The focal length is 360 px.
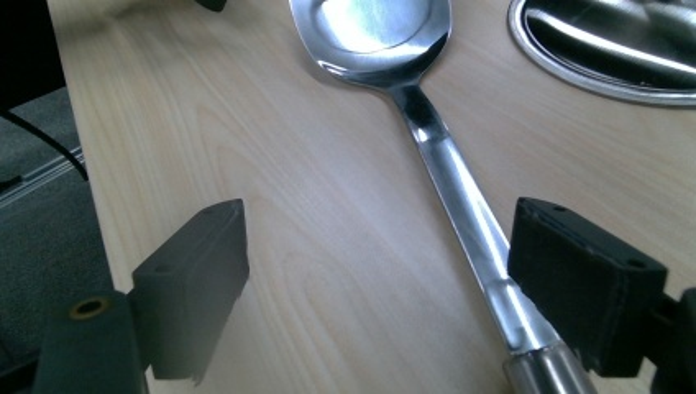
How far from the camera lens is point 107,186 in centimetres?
19.9

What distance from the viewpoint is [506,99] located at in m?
0.19

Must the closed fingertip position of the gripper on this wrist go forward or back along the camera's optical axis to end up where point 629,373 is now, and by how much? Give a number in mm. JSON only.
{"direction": "back", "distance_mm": 46}

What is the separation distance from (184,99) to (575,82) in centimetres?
23.2

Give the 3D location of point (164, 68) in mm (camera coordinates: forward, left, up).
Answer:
(258, 133, 93)

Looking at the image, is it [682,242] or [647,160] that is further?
[647,160]

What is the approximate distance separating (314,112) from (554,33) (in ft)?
0.49

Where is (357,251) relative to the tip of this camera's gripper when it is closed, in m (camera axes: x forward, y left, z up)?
(0.041, 0.005, -0.017)

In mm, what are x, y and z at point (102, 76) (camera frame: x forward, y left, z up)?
(265, 183, 90)

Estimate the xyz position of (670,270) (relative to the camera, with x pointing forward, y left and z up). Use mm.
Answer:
(132, -120, -27)

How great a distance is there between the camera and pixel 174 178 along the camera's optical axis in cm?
19.4

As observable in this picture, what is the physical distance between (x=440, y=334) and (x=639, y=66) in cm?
17.6

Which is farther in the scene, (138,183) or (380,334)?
(138,183)

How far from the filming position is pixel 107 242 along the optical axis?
17.8cm

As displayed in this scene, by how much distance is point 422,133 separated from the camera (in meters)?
0.18

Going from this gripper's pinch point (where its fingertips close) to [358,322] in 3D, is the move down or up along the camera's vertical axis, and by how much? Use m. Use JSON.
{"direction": "down", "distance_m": 0.042}

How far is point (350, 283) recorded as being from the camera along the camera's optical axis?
0.479ft

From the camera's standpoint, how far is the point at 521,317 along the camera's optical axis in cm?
11.5

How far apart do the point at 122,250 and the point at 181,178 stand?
0.151 feet

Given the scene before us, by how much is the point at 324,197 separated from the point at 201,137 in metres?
0.09

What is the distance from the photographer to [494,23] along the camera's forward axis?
23.0 cm

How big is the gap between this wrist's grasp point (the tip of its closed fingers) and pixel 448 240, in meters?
0.05

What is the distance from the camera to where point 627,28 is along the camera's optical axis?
0.20 m

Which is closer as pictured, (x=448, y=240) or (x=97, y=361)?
(x=97, y=361)

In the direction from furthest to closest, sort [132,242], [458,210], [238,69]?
[238,69], [132,242], [458,210]

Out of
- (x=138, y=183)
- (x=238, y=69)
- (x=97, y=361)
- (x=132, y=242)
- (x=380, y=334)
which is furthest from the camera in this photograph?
(x=238, y=69)

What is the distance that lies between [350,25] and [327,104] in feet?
0.20
